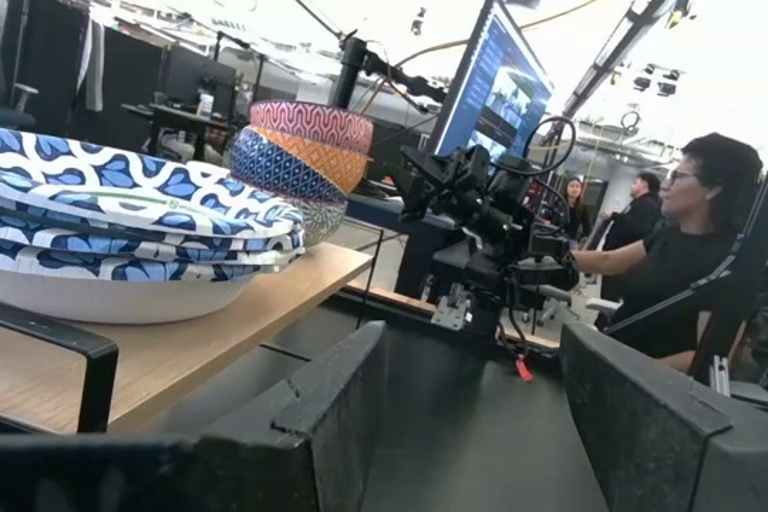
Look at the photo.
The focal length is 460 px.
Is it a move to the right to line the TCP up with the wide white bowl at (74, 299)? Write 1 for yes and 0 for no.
0
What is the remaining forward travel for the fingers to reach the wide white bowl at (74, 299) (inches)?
3.1
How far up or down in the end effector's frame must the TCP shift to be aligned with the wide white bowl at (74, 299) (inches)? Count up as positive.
-1.0
